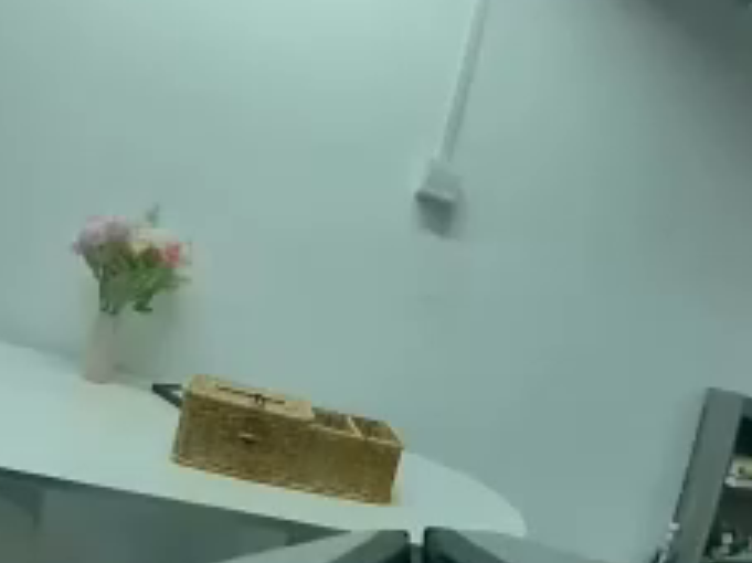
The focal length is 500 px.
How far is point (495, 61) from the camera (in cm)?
128.5
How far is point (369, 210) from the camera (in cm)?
116.7
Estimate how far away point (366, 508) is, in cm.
66.3
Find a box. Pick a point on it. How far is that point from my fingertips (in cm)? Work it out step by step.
Where the fingertips would meet: at (454, 522), depth: about 11.0 cm
Box: at (289, 438), depth: about 66.0 cm
Ahead = object depth - fingertip depth = 66.0 - 11.0 = 55.0 cm
Right of the fingertips: about -18.6 cm
Down from the fingertips: about 14.8 cm
Straight-line distance = sqrt(ahead^2 + right^2 + down^2) = sqrt(55.0^2 + (-18.6)^2 + 14.8^2) = 59.9 cm
